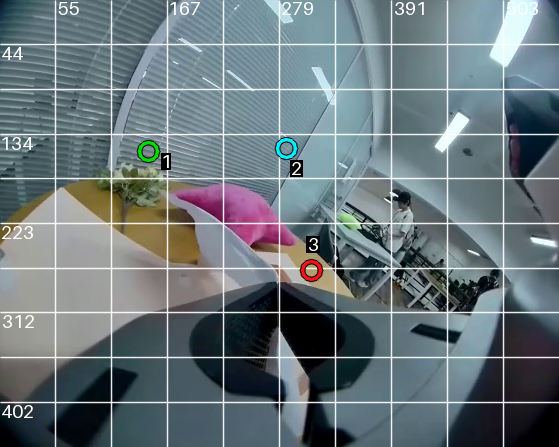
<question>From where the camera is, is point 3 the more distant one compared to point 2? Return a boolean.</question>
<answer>false</answer>
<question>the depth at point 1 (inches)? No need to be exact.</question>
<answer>18</answer>
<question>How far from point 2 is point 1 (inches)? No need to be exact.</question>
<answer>37</answer>
